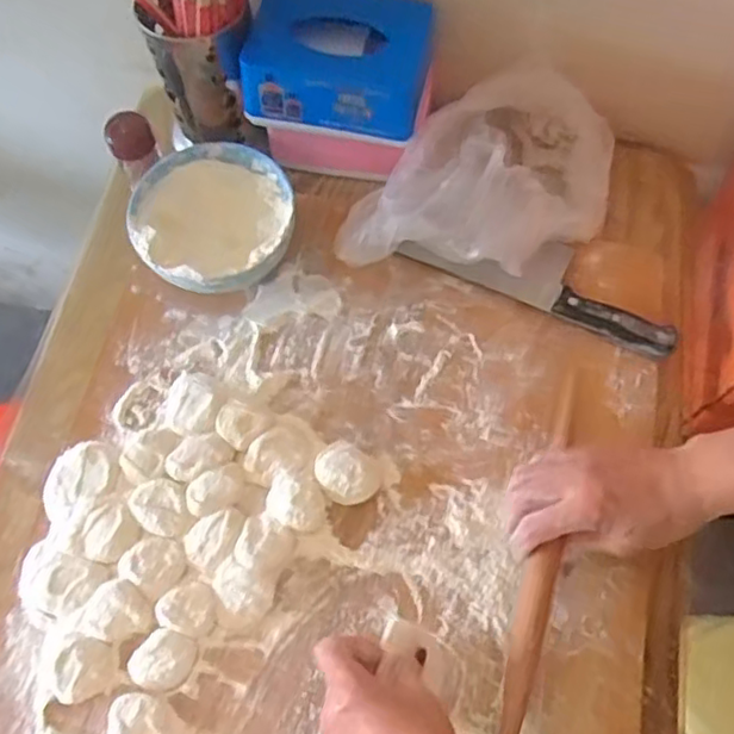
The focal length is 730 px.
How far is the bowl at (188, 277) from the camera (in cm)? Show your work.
Edge pixels: (125, 217), (295, 217)
Physical size ≈ 15.8 cm
Apparent size = 295 - 125 = 170 px
Depth = focal length * physical size / apparent size = 730 * 15.8 / 170 = 67.8 cm
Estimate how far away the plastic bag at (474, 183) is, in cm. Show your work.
Edge pixels: (349, 210), (606, 210)
Physical size ≈ 23.9 cm
Apparent size = 606 - 349 = 257 px
Depth = focal length * physical size / apparent size = 730 * 23.9 / 257 = 67.9 cm
